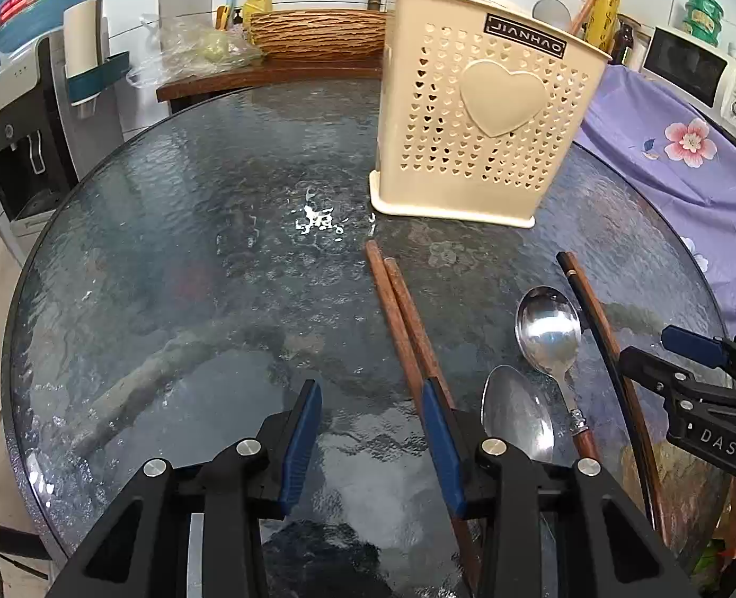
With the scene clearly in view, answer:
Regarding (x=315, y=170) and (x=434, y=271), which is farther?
(x=315, y=170)

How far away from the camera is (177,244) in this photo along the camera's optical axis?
0.193m

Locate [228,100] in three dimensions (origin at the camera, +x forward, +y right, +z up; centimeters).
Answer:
(40.6, -21.9, 31.1)

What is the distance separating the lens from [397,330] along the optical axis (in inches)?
6.23

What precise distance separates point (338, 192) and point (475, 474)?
22.1 centimetres

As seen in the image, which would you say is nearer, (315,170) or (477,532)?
(477,532)

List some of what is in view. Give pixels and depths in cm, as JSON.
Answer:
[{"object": "holder", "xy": [480, 121], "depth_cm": 16.8}]

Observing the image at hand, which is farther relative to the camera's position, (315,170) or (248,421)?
(315,170)

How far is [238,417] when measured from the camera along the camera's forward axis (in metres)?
0.128

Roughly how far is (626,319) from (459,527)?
0.194m

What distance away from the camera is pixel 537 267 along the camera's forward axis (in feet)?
0.690

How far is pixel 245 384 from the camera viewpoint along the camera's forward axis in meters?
0.139

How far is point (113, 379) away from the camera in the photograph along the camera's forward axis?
0.420 ft

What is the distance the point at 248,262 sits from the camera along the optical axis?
7.37 inches

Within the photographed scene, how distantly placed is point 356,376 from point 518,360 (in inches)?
3.43

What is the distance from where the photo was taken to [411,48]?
13.4 centimetres

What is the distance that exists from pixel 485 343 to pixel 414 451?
0.232ft

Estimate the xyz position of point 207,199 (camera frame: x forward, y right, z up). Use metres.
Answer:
(0.228, -0.128, 0.079)
